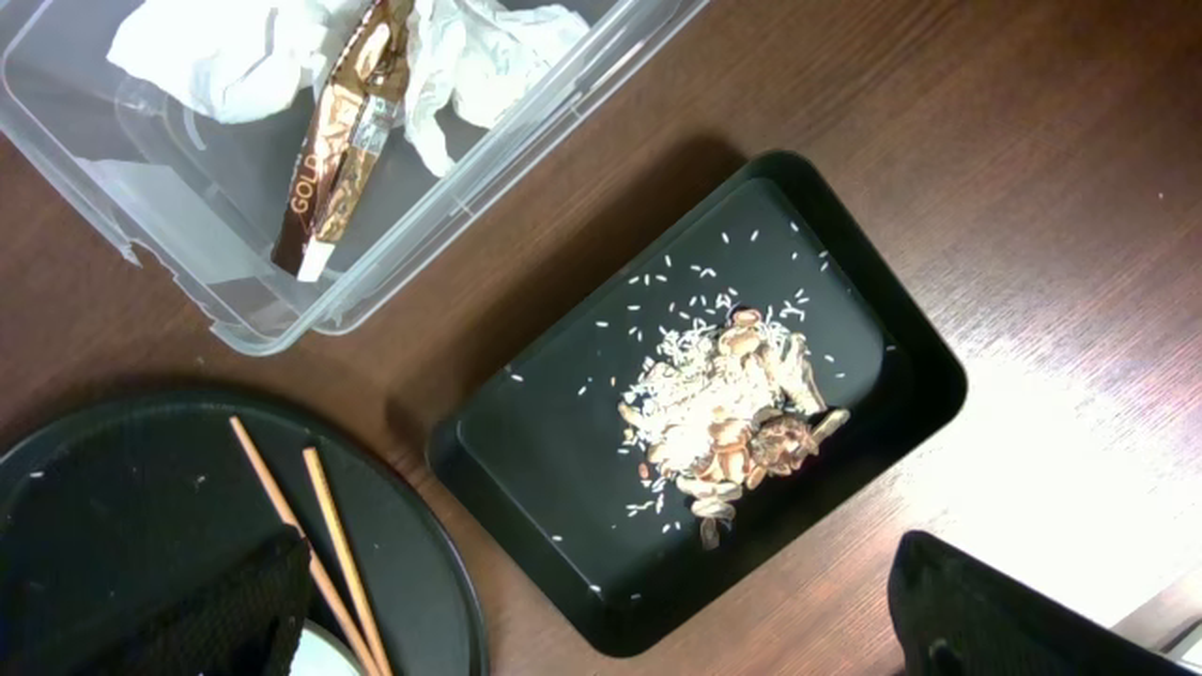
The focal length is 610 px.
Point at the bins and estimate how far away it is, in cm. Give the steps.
Pixel: (601, 637)
Opposite edges: (515, 558), (884, 263)
Span in the image = sqrt((884 - 515)^2 + (558 - 263)^2) = 472 px
Actual span ≈ 27.9 cm
Depth = focal length * actual span / span in the image = 610 * 27.9 / 472 = 36.1 cm
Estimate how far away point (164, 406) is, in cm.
37.9
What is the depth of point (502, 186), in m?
0.365
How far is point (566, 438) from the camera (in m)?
0.386
